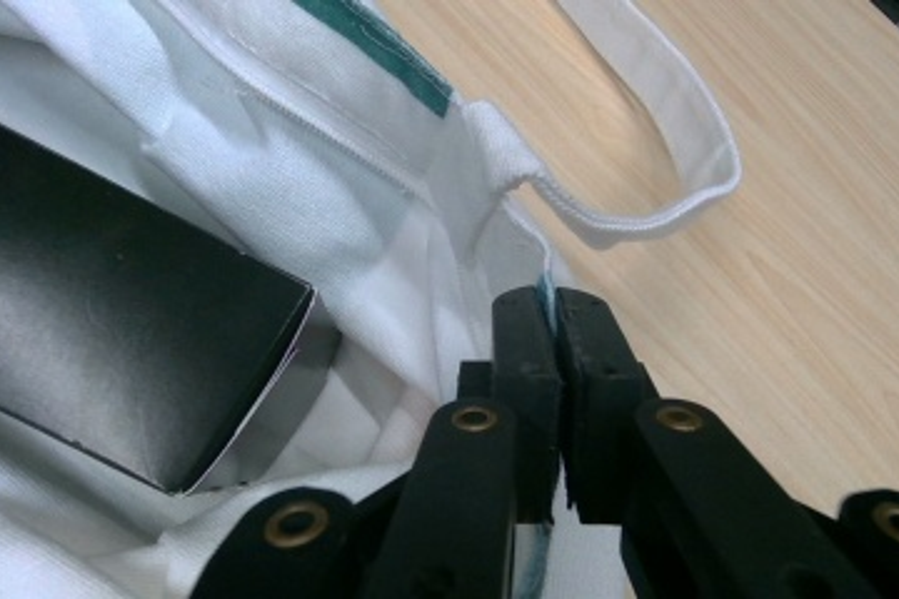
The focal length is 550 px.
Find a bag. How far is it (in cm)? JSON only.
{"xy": [263, 111], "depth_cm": 13.8}
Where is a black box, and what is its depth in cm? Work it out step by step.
Position in the image: (148, 340)
Opposite edges: (51, 434), (165, 212)
Apparent size = √((165 − 51)² + (434 − 212)²) = 250 px
Real size ≈ 4.8 cm
Depth = focal length × real size ÷ apparent size = 550 × 4.8 ÷ 250 = 10.6 cm
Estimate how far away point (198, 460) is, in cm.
10.4
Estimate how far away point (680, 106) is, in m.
0.22
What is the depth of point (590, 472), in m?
0.08
